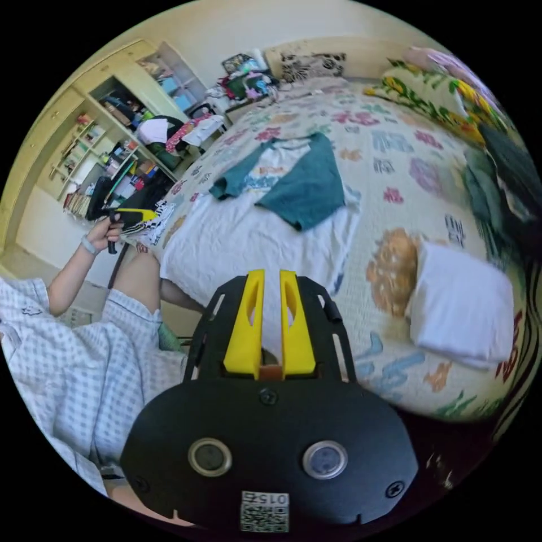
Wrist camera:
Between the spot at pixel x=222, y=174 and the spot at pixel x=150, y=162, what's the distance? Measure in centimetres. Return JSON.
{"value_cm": 224.7}

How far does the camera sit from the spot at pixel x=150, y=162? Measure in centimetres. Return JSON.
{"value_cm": 158.4}

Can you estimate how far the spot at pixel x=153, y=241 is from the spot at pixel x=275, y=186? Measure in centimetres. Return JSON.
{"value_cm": 61.4}

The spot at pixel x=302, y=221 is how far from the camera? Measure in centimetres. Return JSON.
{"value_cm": 35.6}

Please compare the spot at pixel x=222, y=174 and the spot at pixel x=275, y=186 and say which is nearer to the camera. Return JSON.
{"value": "spot at pixel x=275, y=186"}

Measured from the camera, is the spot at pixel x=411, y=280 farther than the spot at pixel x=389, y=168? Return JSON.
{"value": false}

